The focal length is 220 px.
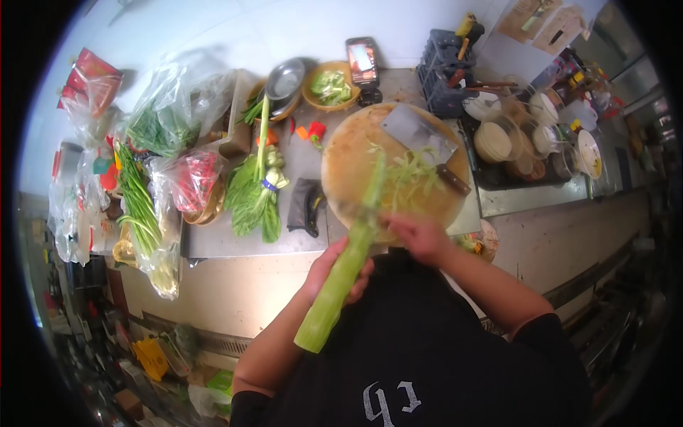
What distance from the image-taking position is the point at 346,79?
61.9 cm

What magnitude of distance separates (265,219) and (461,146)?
0.635m

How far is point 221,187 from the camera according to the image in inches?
22.57

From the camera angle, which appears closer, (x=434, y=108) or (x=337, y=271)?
(x=337, y=271)

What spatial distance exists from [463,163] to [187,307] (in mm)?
2101

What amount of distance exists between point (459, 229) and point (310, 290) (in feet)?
1.555

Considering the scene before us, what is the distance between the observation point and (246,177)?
57.1 cm

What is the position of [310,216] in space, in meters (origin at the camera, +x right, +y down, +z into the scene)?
(-0.116, 0.011, 0.595)

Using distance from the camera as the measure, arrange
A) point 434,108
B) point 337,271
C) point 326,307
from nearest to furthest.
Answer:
point 326,307
point 337,271
point 434,108

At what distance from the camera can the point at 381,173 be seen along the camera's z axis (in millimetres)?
440

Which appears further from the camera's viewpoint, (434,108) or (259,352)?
(434,108)

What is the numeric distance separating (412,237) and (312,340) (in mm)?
228

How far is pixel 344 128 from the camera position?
617 millimetres

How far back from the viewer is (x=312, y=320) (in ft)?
0.832

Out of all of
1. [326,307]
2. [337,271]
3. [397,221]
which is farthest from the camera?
[397,221]

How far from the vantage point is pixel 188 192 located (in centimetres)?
48.1

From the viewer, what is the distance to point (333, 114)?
2.102 ft

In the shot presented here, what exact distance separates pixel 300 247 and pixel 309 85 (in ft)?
1.633

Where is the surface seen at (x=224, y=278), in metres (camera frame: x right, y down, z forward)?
(-0.970, 0.502, 1.400)

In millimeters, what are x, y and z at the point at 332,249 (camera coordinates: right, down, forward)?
(-30, 57, 326)

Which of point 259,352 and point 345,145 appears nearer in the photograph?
point 259,352

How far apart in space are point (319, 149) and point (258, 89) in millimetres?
314

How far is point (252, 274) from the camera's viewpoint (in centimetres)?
140.1
